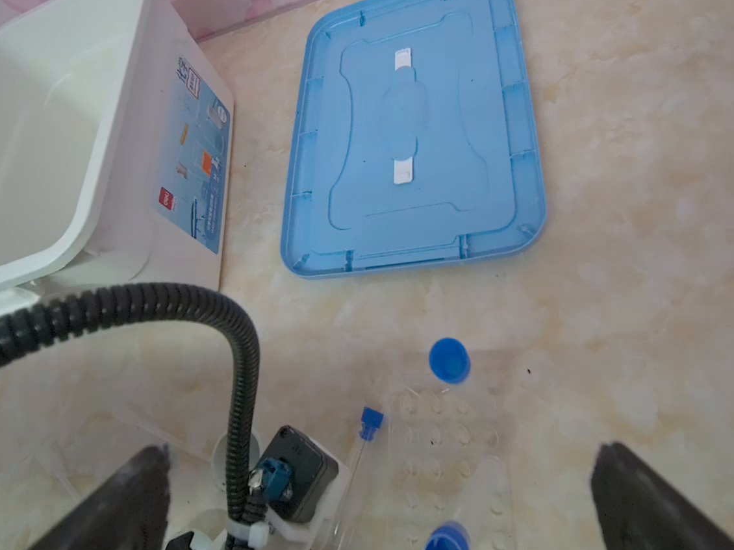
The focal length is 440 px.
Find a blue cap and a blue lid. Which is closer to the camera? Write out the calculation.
Blue cap: at (449, 356), depth: about 18.0 cm
Blue lid: at (414, 172), depth: about 41.8 cm
Comparison: 18.0 < 41.8
Closer: blue cap
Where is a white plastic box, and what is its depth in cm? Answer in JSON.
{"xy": [107, 221], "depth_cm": 31.3}
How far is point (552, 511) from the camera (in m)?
0.278
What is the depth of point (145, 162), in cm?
36.8
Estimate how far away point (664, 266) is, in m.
0.315
